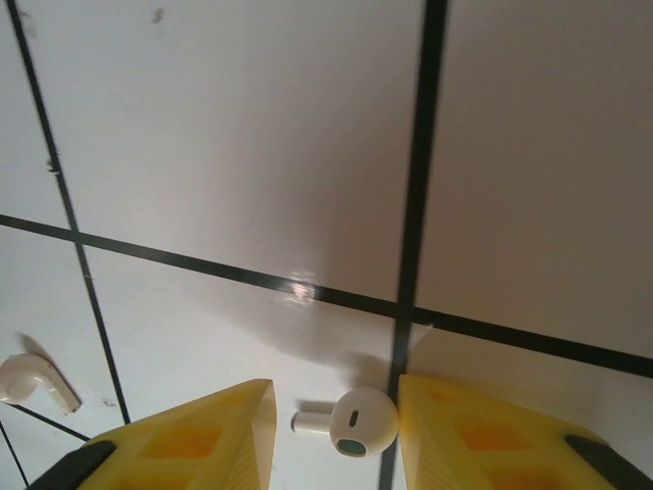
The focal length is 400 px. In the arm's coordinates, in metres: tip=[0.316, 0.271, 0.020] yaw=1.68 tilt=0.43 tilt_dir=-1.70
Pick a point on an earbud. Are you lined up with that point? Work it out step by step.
Earbud: at (361, 426)
Where the gripper would land: (337, 393)
Offset right in the picture ≈ 0.007 m
Offset up in the picture ≈ -0.004 m
Picture right, in the arm's axes = (cos(yaw), sin(yaw)) = (cos(1.68), sin(1.68)) = (-0.109, 0.994)
Picture up, in the arm's axes = (-sin(yaw), cos(yaw)) = (-0.994, -0.109)
Move = offset right × picture right + offset up × picture up = 0.007 × (-0.109, 0.994) + (-0.004) × (-0.994, -0.109) = (0.003, 0.007) m
Goal = tip + move = (0.316, 0.271) + (0.003, 0.007) = (0.319, 0.278) m
Distance to move = √(0.003² + 0.007²) = 0.008 m
Lined up (within 0.02 m)? 0.008 < 0.02, so yes
